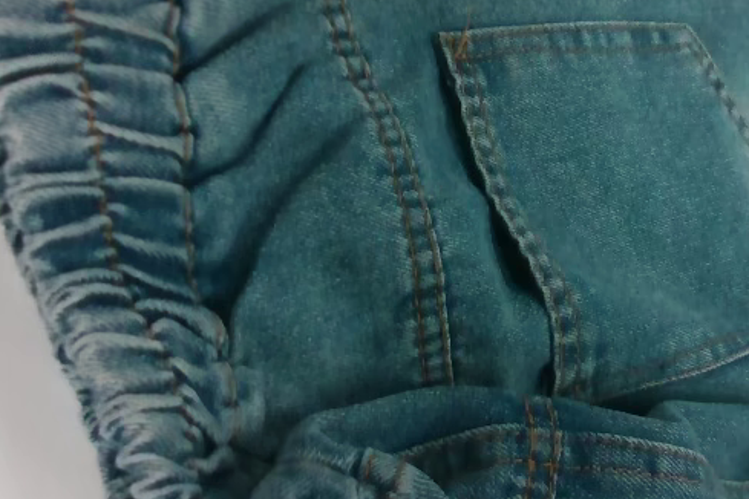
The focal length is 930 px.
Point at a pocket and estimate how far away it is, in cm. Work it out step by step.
Pixel: (631, 184)
Edge pixels: (574, 23), (698, 371)
Span in the image = √((698 - 574)² + (371 - 23)²) = 369 px
Physical span ≈ 11.4 cm
Depth = focal length · physical span / span in the image = 930 · 11.4 / 369 = 28.7 cm
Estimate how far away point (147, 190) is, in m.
0.202
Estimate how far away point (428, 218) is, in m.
0.233
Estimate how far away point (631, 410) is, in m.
0.266
